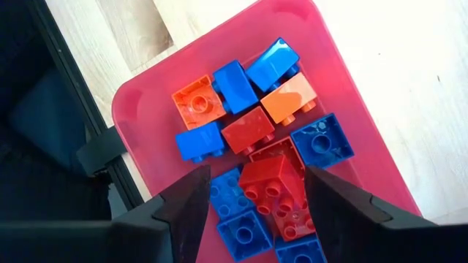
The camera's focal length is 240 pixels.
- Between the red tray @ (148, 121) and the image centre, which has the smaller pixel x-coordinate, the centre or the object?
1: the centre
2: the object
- 2
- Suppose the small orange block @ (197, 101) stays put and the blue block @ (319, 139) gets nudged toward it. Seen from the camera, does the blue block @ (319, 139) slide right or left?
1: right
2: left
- 2
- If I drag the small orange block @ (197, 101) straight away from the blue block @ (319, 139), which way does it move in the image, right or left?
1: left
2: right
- 1
